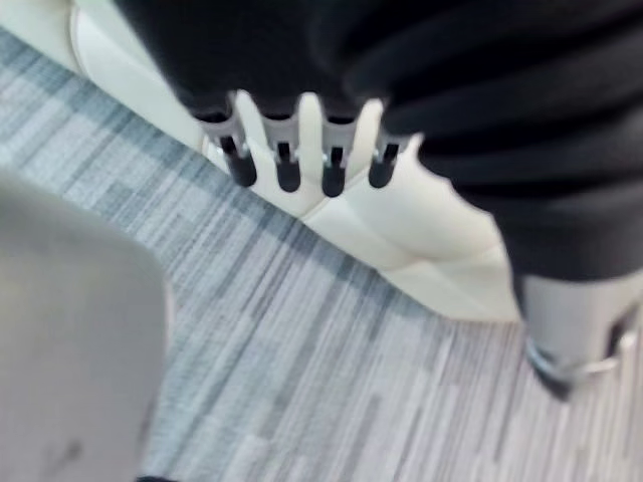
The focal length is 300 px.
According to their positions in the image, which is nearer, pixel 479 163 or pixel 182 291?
pixel 479 163

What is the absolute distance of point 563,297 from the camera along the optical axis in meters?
0.133

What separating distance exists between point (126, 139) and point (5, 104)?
0.174 metres

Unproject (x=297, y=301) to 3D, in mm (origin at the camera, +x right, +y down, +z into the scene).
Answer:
(-64, 105, 630)

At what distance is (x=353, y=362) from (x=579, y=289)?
1.916ft

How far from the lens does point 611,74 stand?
2.82 inches

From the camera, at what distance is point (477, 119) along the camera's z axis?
0.065 m

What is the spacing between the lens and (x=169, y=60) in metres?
0.063

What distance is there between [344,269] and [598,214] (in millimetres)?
594

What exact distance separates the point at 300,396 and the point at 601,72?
25.07 inches

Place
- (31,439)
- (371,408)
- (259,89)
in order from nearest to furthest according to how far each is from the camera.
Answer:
(259,89)
(31,439)
(371,408)

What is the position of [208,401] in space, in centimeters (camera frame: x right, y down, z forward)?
(-21.0, 26.2, 53.2)

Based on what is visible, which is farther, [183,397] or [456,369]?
[456,369]

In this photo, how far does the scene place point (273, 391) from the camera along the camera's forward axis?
581 millimetres

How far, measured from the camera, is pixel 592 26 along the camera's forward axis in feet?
0.221

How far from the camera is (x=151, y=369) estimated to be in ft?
0.540

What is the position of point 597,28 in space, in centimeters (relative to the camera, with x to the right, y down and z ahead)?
(6.2, -5.1, 6.8)

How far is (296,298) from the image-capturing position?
0.631 metres

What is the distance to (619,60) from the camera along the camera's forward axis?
0.069m

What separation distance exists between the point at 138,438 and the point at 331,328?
0.514m

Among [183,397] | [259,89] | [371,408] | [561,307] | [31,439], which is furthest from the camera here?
[371,408]

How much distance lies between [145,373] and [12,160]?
550 mm
